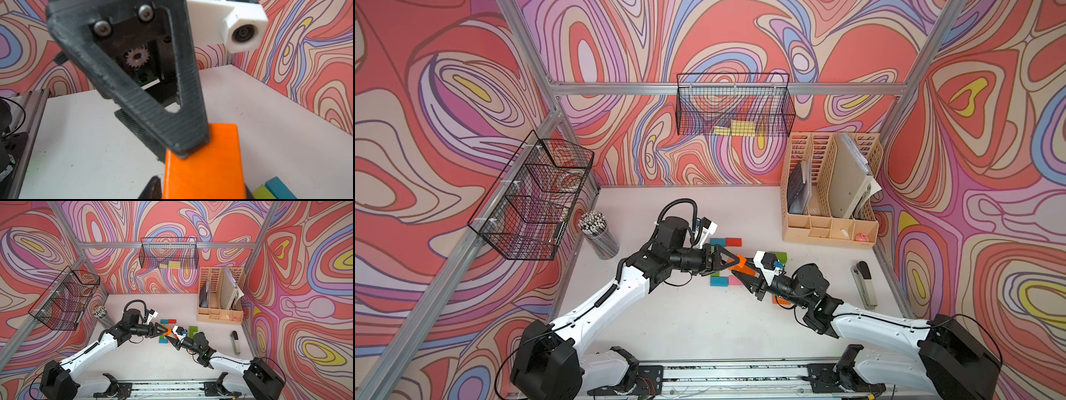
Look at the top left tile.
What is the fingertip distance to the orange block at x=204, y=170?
2.5 cm
